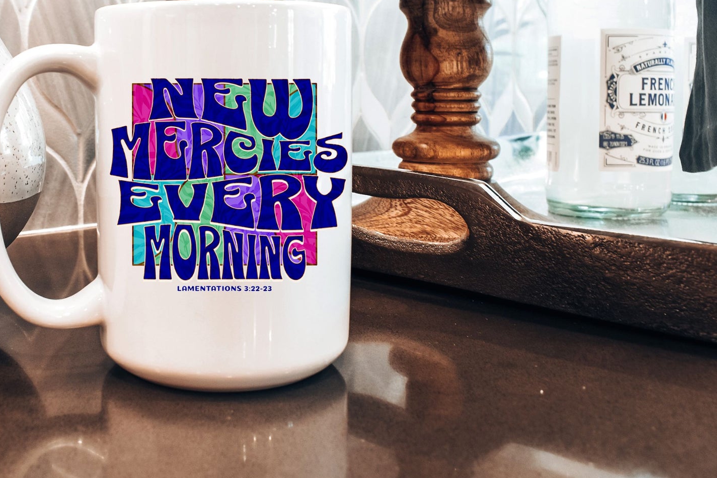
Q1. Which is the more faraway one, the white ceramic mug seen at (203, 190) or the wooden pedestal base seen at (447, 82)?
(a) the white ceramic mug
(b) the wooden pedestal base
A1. b

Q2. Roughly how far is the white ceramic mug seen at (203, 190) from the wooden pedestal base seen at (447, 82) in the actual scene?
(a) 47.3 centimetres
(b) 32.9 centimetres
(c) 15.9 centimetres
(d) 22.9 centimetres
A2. d

